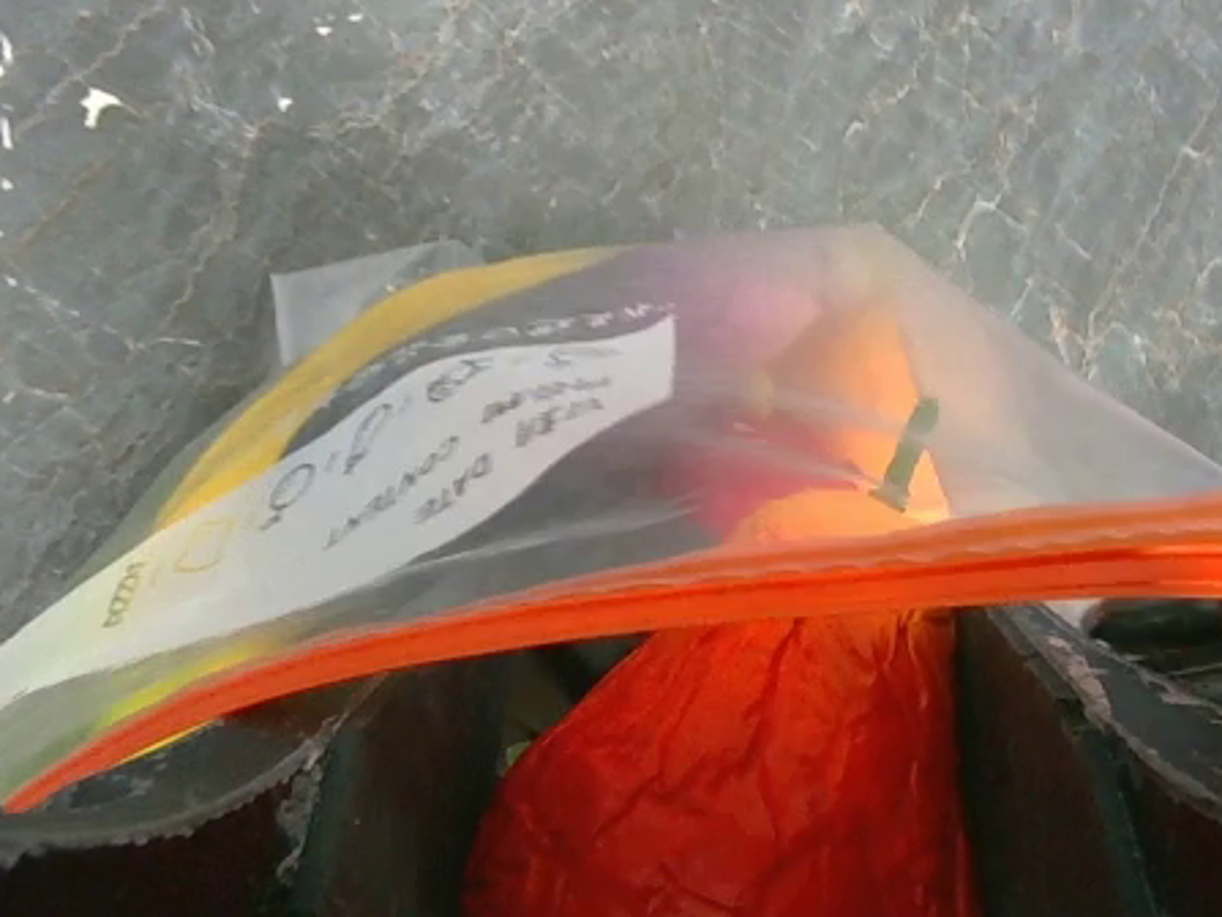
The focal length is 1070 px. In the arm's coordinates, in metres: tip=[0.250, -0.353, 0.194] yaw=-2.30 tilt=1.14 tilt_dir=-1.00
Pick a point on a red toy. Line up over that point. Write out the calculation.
Red toy: pixel (724, 877)
Where the gripper would land: (722, 577)
Offset right in the image ≈ -0.020 m
Offset up in the image ≈ -0.031 m
Image right, in the arm's axes = (cos(yaw), sin(yaw)) = (cos(-2.30), sin(-2.30)) = (-0.666, -0.746)
Image up, in the arm's axes = (-sin(yaw), cos(yaw)) = (0.746, -0.666)
Move = offset right × image right + offset up × image up = -0.020 × (-0.666, -0.746) + (-0.031) × (0.746, -0.666) = (-0.010, 0.036) m
Target = tip + move = (0.250, -0.353) + (-0.010, 0.036) = (0.240, -0.317) m
Distance to move = √((-0.010)² + 0.036²) = 0.037 m
Lined up before the move (within 0.02 m)? 0.037 ≥ 0.02, so no
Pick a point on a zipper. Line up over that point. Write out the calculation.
Zipper: pixel (751, 585)
Where the gripper would land: (722, 577)
Offset right in the image ≈ -0.026 m (measured parallel to the ground, though from here the point appears right of the landing spot)
Offset up in the image ≈ -0.004 m
Image right, in the arm's axes = (cos(yaw), sin(yaw)) = (cos(-2.30), sin(-2.30)) = (-0.666, -0.746)
Image up, in the arm's axes = (-sin(yaw), cos(yaw)) = (0.746, -0.666)
Move = offset right × image right + offset up × image up = -0.026 × (-0.666, -0.746) + (-0.004) × (0.746, -0.666) = (0.014, 0.022) m
Target = tip + move = (0.250, -0.353) + (0.014, 0.022) = (0.264, -0.331) m
Distance to move = √(0.014² + 0.022²) = 0.026 m
Lined up before the move (within 0.02 m)? 0.026 ≥ 0.02, so no
